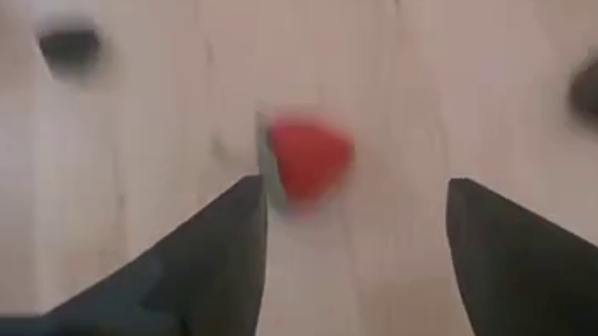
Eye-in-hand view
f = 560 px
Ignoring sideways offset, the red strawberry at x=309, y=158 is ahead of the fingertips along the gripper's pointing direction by 8.8 centimetres.
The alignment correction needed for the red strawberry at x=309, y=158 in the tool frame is 1.3 centimetres left and 2.8 centimetres down.
